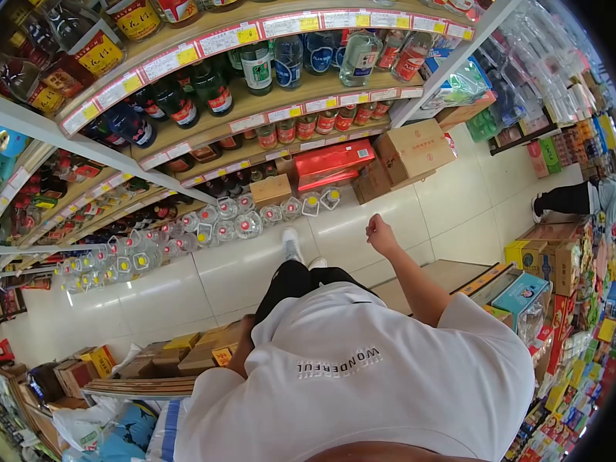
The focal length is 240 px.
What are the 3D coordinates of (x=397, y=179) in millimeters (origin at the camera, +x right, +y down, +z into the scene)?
(392, -221, 961)

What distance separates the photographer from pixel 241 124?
0.54 m

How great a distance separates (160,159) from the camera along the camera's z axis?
528mm

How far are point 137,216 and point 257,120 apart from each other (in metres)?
1.04

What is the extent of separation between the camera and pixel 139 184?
75.2cm

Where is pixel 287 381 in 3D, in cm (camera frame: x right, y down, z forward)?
(-2.1, 18.2, 24.6)

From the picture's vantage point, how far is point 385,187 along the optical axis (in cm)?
106.7

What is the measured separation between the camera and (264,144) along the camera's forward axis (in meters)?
0.76

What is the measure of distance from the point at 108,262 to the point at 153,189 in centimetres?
102.3

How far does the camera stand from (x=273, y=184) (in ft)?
3.72

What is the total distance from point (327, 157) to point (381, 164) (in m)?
0.26

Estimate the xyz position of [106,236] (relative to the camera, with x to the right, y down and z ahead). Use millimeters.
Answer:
(-1267, 34, 1097)

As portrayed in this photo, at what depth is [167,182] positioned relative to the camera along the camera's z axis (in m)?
0.74

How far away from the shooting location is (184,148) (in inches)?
21.04

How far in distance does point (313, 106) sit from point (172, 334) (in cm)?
174.7

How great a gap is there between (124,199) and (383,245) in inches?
38.69

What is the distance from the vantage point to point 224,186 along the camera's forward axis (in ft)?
3.96
